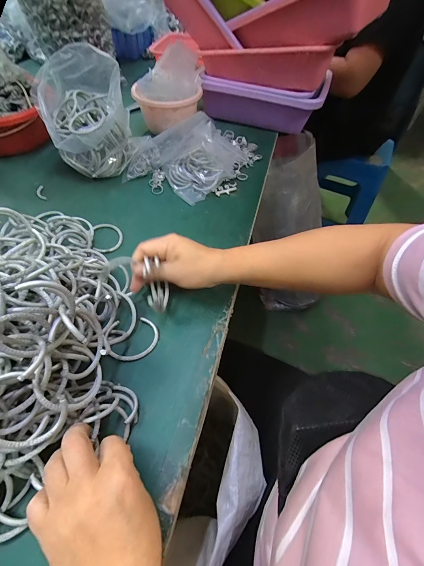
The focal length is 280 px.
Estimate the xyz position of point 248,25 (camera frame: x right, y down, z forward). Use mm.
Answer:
(78, -541, 587)

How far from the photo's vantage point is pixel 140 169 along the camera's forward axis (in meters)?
0.548

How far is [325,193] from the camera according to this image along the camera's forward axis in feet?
4.873

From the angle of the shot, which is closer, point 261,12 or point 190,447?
point 190,447

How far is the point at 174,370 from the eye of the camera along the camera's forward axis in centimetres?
32.9

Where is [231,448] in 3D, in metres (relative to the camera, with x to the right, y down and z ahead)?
(0.027, 0.231, 0.391)

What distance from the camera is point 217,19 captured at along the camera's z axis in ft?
1.759

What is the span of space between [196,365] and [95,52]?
1.600ft

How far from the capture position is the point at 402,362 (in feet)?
3.513

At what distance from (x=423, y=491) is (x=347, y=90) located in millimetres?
1015

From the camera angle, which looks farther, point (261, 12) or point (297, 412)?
point (261, 12)

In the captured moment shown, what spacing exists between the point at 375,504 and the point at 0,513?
0.305 metres

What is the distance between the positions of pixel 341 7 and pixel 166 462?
71.5 cm

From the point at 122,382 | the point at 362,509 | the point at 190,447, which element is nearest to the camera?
the point at 362,509

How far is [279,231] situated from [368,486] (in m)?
0.876

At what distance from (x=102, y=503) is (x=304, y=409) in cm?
25.2

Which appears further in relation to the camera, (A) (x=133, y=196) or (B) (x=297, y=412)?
(A) (x=133, y=196)

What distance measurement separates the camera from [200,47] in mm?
604

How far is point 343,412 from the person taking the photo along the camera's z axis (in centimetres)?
34.4

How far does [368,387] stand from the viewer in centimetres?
37.6

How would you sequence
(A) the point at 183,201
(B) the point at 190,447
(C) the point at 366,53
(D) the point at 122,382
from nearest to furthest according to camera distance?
(B) the point at 190,447 → (D) the point at 122,382 → (A) the point at 183,201 → (C) the point at 366,53

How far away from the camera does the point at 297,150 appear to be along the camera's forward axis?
990 millimetres

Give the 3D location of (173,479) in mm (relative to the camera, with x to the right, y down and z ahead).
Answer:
(-37, 190, 269)
